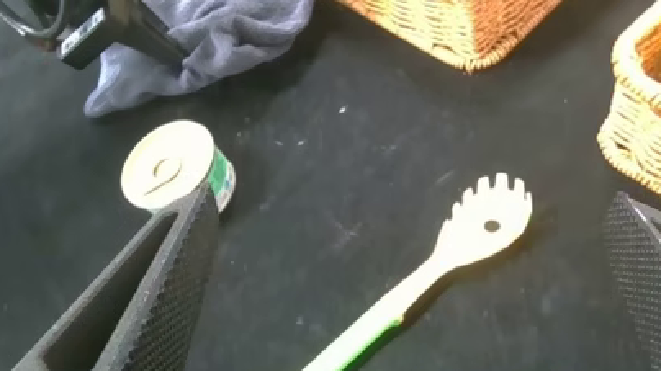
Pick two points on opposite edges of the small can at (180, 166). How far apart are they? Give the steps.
Physical size ≈ 7.2 cm
Edges: (123, 166), (233, 166)
Size in the image = 233 − 123 = 110 px
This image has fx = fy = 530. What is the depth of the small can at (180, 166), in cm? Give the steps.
Distance = focal length × physical size / size in the image = 530 × 7.2 / 110 = 34.7 cm
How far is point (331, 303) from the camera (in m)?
0.304
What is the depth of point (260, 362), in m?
0.299
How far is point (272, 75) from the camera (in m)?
0.399
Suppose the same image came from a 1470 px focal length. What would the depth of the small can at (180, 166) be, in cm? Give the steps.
Distance = focal length × physical size / size in the image = 1470 × 7.2 / 110 = 96.2 cm
